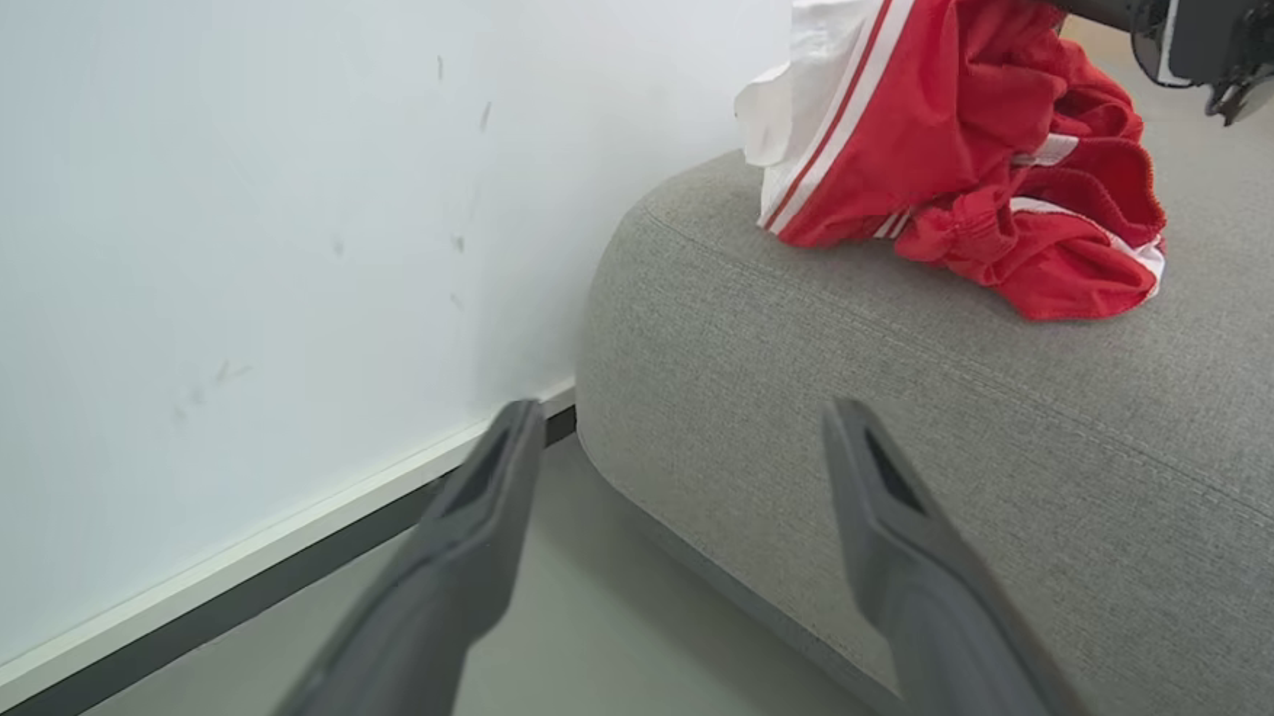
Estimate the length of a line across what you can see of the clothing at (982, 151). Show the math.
Physical size ≈ 20.8 cm
Opposite edges: (762, 204), (1136, 115)
Size in pixels = √((1136 − 762)² + (204 − 115)²) = 384 px
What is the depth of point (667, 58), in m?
0.619
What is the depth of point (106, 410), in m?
0.399
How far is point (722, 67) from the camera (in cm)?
67.6
